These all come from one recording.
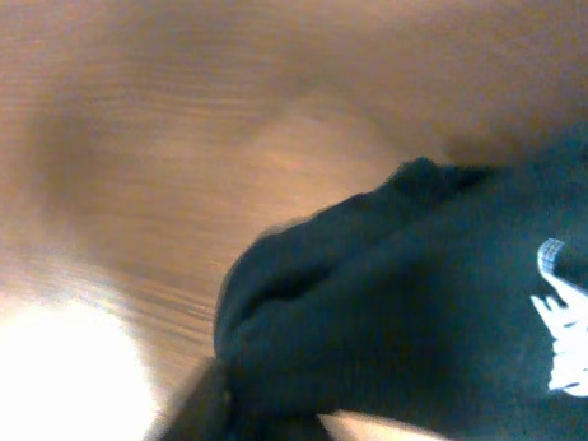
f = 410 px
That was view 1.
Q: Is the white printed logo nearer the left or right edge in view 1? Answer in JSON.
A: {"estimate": "right"}
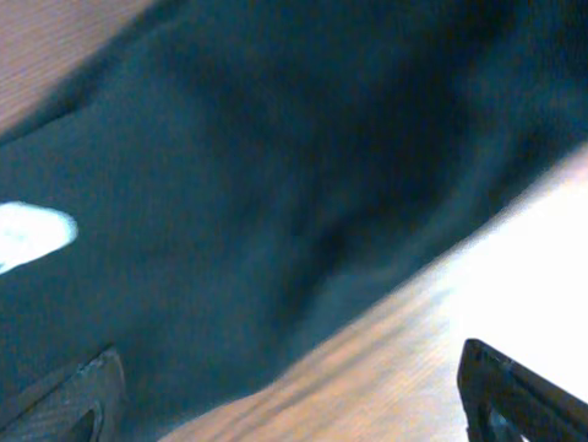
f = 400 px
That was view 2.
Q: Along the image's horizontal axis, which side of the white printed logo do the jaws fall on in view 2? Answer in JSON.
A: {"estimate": "right"}
